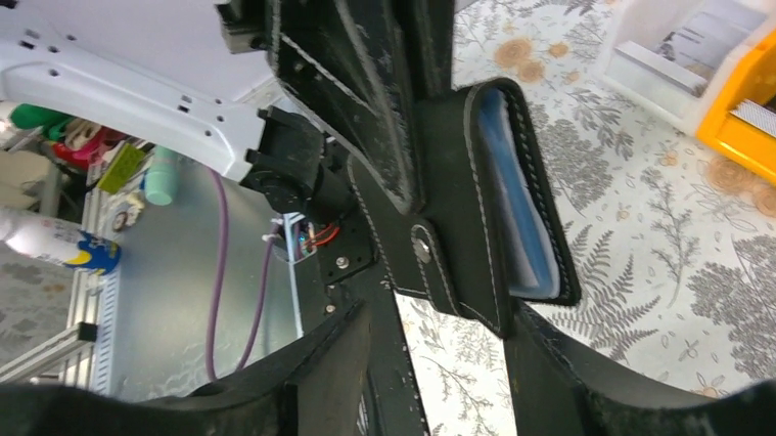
[request] Determine whether the gripper is lined up with the holder @ column 466, row 204 to a tolerance of 5 cm.
[reply] yes
[request] Tell me whether the jaws would still fall short of the white bin @ column 654, row 77 once pushed 50 cm along their axis.
[reply] no
[request] does the gripper need to shift right to line up with the yellow bin @ column 762, row 77
[reply] yes
[request] I need to line up with the white bin @ column 654, row 77. How far sideways? (in centimeters)
[reply] 19.3 to the right
